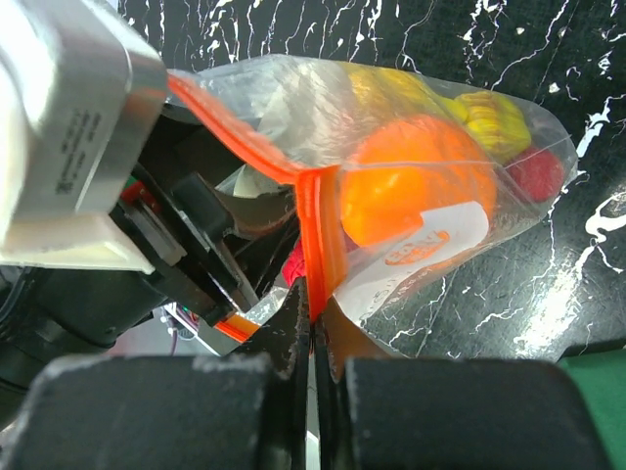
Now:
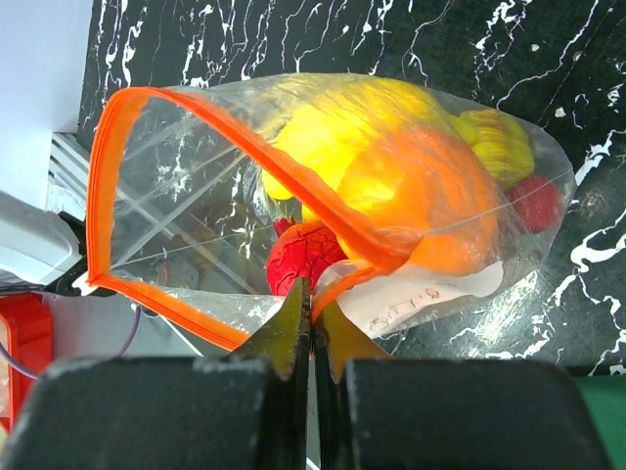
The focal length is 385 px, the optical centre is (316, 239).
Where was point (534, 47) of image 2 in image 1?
[519, 30]
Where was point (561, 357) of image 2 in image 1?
[592, 333]
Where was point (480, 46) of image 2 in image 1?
[468, 37]
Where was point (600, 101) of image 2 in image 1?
[591, 71]
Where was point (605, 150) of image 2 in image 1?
[604, 117]
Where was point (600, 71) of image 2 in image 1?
[587, 43]
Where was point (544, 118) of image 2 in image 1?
[539, 96]
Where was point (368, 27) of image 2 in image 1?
[360, 37]
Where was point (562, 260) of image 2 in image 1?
[578, 233]
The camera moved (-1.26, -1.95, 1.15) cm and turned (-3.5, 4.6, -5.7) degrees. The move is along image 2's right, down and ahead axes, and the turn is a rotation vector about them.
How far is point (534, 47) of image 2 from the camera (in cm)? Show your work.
Same point in image 1: (519, 30)
Lens distortion: small
Without the rotation = (519, 30) rotated by (3.5, -4.6, 5.7) degrees = (507, 28)
Disparity in x = 507 - 534 = -27 px
Pixels from centre = 507 - 316 = 191 px
Depth = (focal length * move right - pixels from centre * move ahead) / disparity = (385 * (-1.26) - 191 * 1.15) / (-27) = (-485.1 - 219.65) / (-27) = -704.75 / (-27) = 26.1 cm
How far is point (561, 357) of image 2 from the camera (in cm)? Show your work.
Same point in image 1: (592, 333)
Lens distortion: small
Without the rotation = (592, 333) rotated by (3.5, -4.6, 5.7) degrees = (536, 328)
Disparity in y = 328 - 357 = -29 px
Pixels from centre = 328 - 239 = 89 px
Depth = (focal length * move down - pixels from centre * move ahead) / disparity = (385 * (-1.95) - 89 * 1.15) / (-29) = (-750.75 - 102.35) / (-29) = -853.1 / (-29) = 29.4 cm
